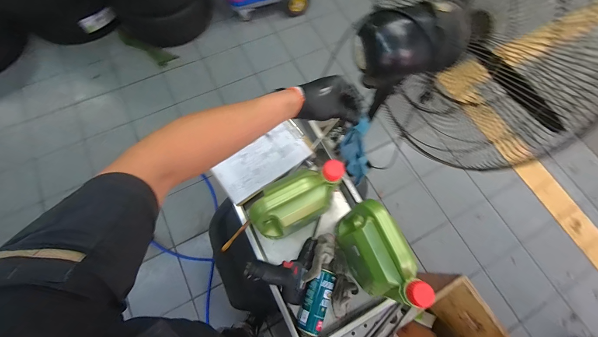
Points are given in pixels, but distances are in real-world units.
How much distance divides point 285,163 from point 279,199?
31.8 centimetres

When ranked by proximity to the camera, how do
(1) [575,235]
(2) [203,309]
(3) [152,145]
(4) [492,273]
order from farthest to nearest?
(1) [575,235] > (4) [492,273] > (2) [203,309] > (3) [152,145]

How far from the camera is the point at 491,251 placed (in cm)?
165.4

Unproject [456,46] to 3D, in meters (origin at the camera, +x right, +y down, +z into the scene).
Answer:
(0.334, -0.259, 0.551)

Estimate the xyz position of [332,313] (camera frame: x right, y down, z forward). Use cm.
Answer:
(9.5, 41.1, 73.4)

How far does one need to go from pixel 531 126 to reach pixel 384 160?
48.34 inches

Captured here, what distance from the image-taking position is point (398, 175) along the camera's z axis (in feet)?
5.615

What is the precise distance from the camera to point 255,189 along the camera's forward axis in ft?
2.625

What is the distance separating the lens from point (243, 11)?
2089 mm

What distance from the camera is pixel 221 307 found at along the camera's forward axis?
141.9cm

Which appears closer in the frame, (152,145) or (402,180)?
(152,145)

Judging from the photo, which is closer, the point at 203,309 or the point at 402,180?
the point at 203,309

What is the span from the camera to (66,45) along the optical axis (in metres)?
2.059

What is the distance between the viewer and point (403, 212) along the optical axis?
68.13 inches

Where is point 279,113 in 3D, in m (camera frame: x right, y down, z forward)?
(-0.034, -0.094, 0.441)

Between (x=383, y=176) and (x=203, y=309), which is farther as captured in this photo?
(x=383, y=176)

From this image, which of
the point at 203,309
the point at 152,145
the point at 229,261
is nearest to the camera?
the point at 152,145

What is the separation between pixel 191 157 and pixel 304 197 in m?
0.280

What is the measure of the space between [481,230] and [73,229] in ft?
6.717

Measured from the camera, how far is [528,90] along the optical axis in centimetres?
51.3

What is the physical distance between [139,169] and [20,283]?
169 mm

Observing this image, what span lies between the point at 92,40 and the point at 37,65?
42.5 cm

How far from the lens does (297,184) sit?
1.784 feet
